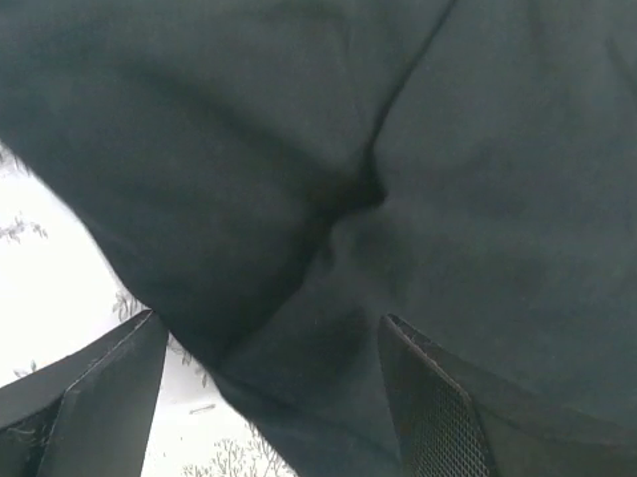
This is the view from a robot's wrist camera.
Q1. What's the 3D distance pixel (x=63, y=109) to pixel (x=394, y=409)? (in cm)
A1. 10.7 cm

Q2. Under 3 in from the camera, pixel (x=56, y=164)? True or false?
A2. false

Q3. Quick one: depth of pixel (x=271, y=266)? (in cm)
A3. 15.1 cm

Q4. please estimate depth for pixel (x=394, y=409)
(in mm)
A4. 128 mm

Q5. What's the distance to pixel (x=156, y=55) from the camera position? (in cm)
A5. 12.1 cm

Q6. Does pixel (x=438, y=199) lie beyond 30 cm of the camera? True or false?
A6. false

